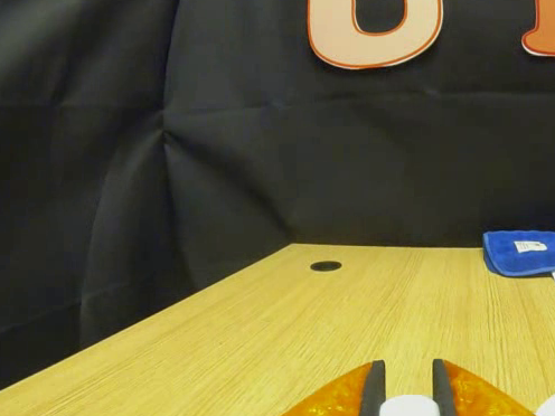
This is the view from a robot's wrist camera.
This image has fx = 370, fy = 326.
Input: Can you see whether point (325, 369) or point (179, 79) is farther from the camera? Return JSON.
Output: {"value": "point (179, 79)"}
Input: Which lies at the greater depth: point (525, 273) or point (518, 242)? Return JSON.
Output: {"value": "point (518, 242)"}
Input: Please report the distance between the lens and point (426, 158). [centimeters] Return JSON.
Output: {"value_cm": 59.3}
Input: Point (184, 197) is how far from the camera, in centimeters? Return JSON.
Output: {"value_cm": 80.5}
